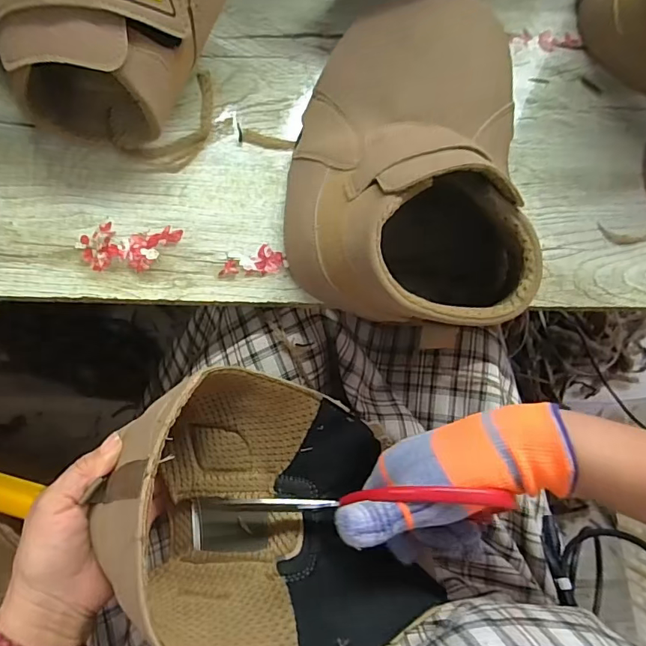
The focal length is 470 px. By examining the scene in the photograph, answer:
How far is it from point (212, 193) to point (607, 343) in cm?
82.4

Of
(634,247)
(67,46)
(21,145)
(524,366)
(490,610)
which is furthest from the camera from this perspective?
(524,366)

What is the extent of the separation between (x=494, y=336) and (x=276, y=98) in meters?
0.272

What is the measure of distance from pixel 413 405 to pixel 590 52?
0.318 metres

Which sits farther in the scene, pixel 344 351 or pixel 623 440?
pixel 344 351

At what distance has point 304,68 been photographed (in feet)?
1.247

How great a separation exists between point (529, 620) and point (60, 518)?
269 mm

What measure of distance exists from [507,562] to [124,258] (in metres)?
0.366

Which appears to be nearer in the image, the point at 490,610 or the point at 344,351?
the point at 490,610

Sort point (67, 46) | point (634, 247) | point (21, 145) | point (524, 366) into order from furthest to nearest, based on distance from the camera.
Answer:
point (524, 366), point (634, 247), point (21, 145), point (67, 46)

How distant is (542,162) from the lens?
39.6 cm

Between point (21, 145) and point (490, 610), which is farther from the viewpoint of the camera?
point (21, 145)

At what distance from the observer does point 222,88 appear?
37.0 cm

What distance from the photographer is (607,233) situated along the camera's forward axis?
39.6 centimetres

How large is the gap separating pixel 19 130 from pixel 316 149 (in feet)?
0.722

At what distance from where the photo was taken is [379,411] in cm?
39.0

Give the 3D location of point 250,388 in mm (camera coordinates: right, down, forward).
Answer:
(-49, 44, 304)

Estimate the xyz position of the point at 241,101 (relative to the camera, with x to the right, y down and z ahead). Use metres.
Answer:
(-0.065, -0.168, 0.371)

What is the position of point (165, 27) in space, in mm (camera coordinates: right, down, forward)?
(-99, -180, 296)

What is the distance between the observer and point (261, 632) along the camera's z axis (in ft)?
0.822

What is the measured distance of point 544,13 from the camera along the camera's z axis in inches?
16.73

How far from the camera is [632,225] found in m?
0.400

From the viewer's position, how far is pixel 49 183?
1.108 feet
